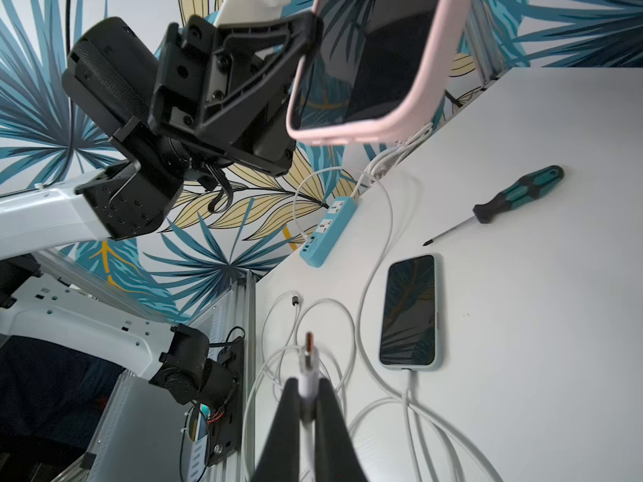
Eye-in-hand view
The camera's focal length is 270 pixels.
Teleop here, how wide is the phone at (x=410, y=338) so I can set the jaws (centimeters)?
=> 7.0cm
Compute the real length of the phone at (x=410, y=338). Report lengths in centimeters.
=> 14.5cm
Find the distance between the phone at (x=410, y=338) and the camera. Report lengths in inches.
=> 12.9in
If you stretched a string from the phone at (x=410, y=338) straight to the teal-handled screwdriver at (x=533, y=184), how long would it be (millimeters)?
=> 229mm
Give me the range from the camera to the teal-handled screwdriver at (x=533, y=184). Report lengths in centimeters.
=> 32.7cm
